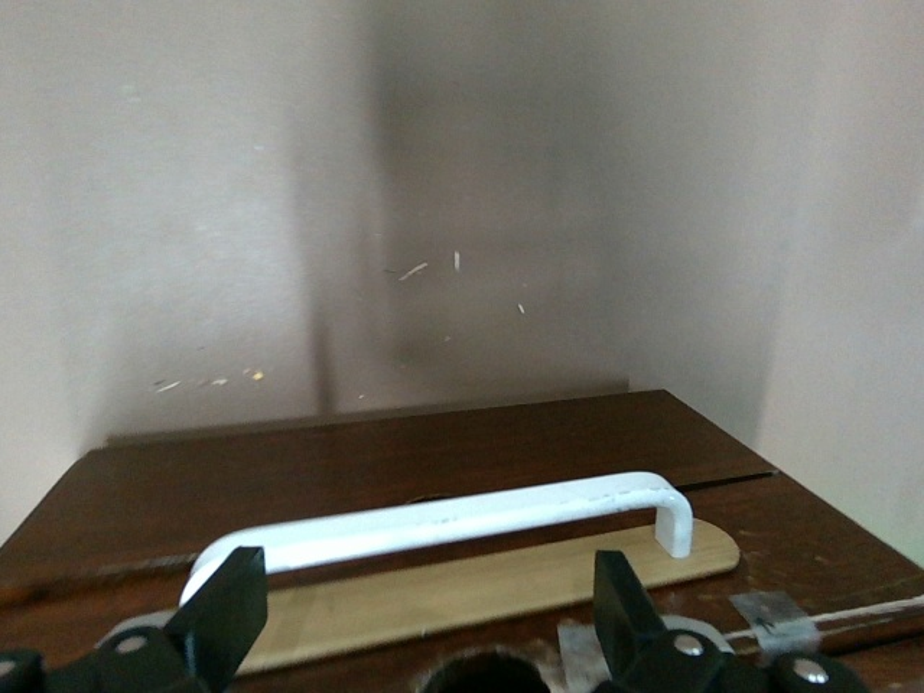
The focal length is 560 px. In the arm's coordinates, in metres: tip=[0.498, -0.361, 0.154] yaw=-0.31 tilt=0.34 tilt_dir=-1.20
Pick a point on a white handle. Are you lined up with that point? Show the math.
White handle: pixel (370, 533)
Going straight down, the gripper lands at: (423, 533)
Gap right in the picture ≈ -0.016 m
Gap up in the picture ≈ 0.002 m
Picture right, in the arm's axes = (cos(yaw), sin(yaw)) = (cos(-0.31), sin(-0.31)) = (0.952, -0.305)
Picture up, in the arm's axes = (-sin(yaw), cos(yaw)) = (0.305, 0.952)
Move = gap right × picture right + gap up × picture up = -0.016 × (0.952, -0.305) + 0.002 × (0.305, 0.952) = (-0.015, 0.007) m
Target = tip + move = (0.498, -0.361) + (-0.015, 0.007) = (0.483, -0.354) m
Length of the move = √((-0.015)² + 0.007²) = 0.017 m
Lined up (within 0.02 m)? 0.017 < 0.02, so yes
